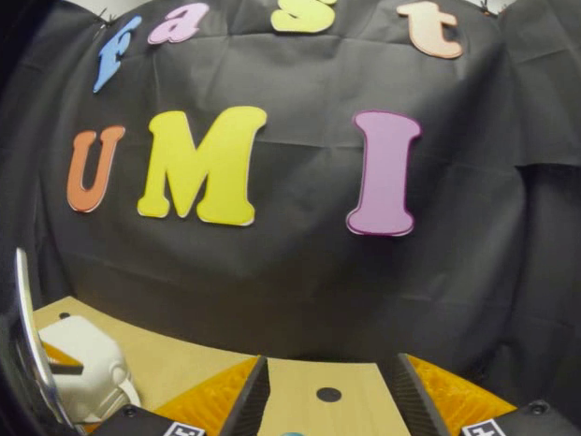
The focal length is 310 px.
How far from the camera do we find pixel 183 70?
758 mm

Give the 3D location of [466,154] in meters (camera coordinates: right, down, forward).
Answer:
(0.453, -0.207, 0.707)

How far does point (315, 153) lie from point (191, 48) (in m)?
0.541

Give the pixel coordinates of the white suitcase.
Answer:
[94,366]

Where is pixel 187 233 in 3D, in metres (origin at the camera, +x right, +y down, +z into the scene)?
(-0.265, 0.037, 0.761)

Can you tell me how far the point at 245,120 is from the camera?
2.421 ft

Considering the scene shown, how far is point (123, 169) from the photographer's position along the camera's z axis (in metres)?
0.781

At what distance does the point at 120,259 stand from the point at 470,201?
0.982m

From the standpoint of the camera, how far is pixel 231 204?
74.6 cm

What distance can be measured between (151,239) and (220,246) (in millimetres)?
205

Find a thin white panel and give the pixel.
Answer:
[33,333]

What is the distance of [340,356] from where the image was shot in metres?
0.745

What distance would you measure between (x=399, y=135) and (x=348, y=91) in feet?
0.597

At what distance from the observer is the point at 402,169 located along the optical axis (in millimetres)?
703

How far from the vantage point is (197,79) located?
0.751 m

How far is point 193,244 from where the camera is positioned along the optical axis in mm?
759
